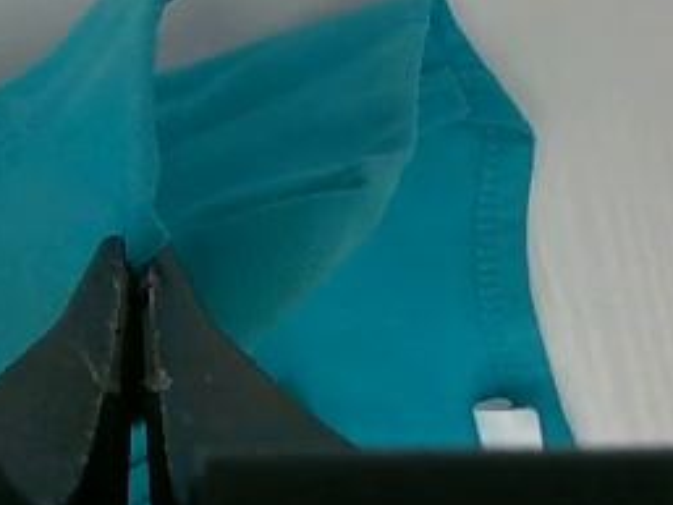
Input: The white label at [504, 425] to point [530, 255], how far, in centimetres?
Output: ~4.3 centimetres.
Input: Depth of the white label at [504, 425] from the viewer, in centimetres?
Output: ~27.1 centimetres.
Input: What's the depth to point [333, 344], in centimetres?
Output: ~26.4 centimetres.
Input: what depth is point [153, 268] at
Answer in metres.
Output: ~0.135 metres.
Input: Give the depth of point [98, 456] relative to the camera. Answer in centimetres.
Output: ~8.0 centimetres.
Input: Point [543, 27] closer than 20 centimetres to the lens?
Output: No.
